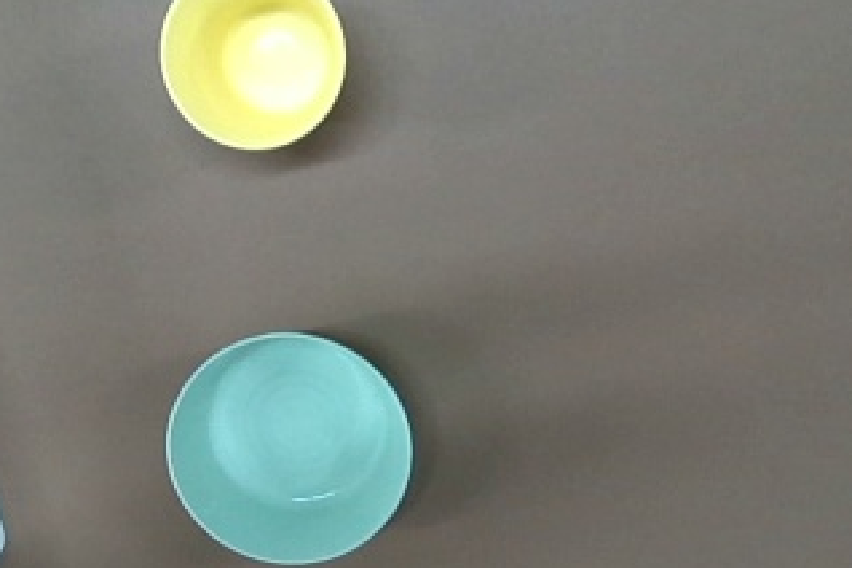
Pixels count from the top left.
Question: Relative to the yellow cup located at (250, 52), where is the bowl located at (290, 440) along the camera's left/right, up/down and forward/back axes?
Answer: Right 0.015 metres / down 0.194 metres / forward 0.048 metres.

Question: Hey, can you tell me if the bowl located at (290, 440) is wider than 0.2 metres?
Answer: No.

